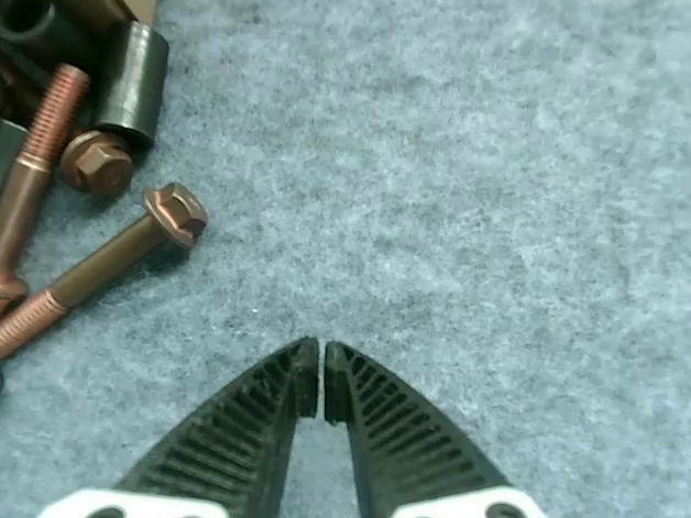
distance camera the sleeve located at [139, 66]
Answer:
Approximately 14.6 centimeters
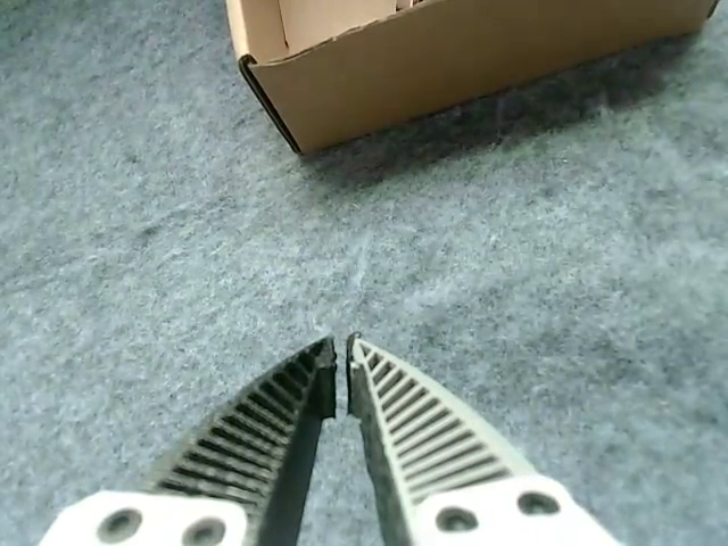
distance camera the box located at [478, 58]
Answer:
Approximately 16.6 centimeters
